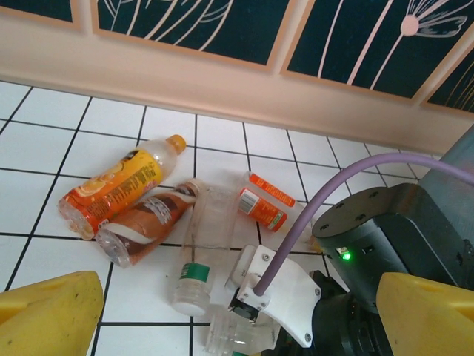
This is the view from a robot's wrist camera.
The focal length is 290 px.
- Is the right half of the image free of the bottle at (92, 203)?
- yes
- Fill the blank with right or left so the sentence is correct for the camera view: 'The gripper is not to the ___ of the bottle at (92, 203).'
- left
